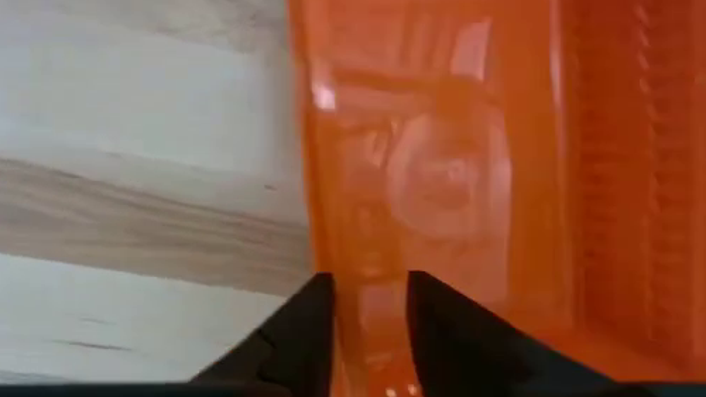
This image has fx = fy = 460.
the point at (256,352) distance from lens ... 7 centimeters.
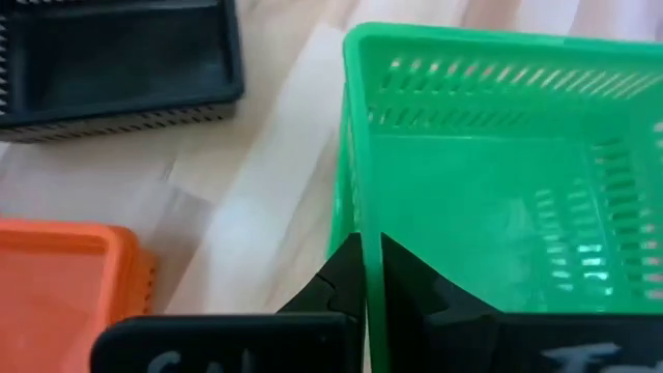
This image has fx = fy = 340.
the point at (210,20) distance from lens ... 23 centimeters.
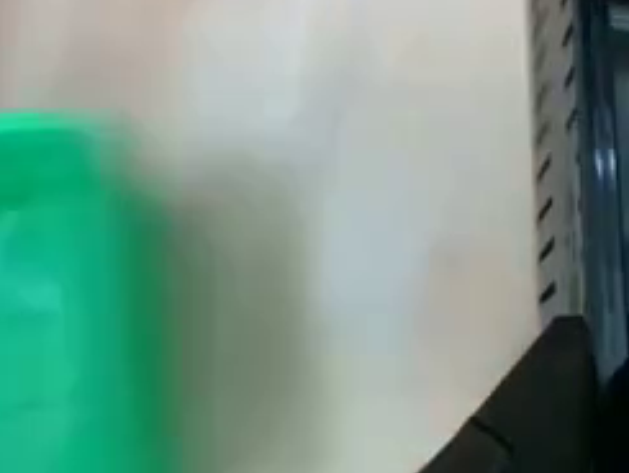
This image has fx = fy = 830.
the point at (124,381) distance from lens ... 25 centimeters.
